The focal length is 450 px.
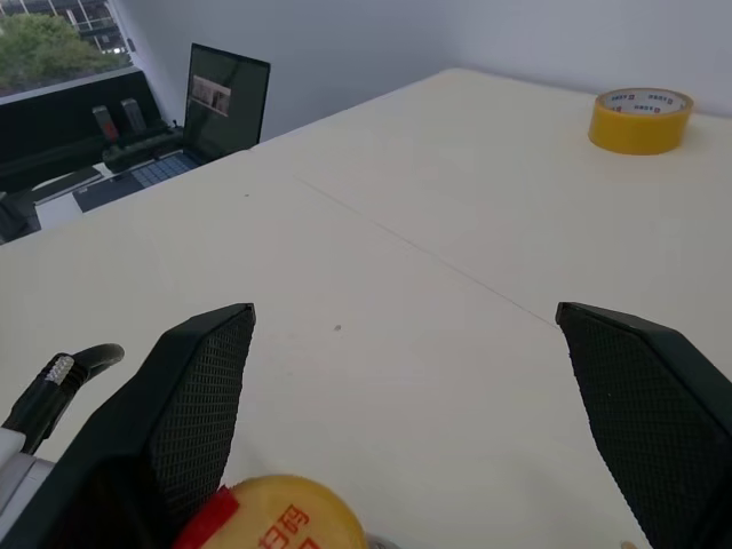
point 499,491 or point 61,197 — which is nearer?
point 499,491

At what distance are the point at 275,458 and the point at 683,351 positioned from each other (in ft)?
0.691

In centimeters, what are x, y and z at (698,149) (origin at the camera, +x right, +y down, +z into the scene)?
(33.4, -12.5, 44.8)

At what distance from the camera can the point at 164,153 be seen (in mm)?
976

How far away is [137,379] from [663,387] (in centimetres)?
7.9

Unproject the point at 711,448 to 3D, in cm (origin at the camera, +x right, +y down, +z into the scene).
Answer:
(4.6, 2.3, 6.0)

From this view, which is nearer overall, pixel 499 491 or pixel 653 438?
pixel 653 438

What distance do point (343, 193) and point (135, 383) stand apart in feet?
1.332

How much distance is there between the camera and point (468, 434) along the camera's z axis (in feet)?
0.775

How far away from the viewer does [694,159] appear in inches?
17.01

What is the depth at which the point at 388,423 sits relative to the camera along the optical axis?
247 mm

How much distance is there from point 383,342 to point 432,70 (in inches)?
25.50

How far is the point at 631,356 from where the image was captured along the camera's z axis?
0.076 metres

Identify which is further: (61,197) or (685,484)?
(61,197)

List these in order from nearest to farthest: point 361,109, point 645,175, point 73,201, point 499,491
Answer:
point 499,491 < point 645,175 < point 361,109 < point 73,201

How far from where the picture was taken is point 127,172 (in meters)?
0.932

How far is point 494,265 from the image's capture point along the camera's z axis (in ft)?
1.122

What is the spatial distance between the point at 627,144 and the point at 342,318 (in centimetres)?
35.1

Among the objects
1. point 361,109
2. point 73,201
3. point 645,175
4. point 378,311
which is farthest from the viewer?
point 73,201

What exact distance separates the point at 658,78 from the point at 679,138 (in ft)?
0.433

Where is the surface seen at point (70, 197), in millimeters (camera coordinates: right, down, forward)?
(-571, -150, 874)

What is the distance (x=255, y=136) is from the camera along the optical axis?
78.7 centimetres

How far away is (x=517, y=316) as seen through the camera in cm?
29.8
